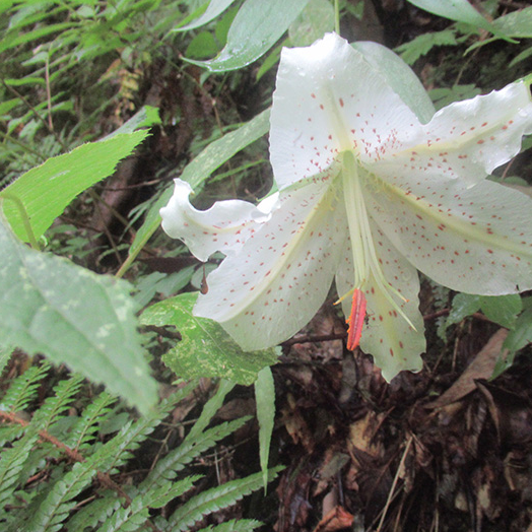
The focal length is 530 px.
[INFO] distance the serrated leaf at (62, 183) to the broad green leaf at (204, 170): 7.6 cm
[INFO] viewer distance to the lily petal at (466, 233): 27.2 cm
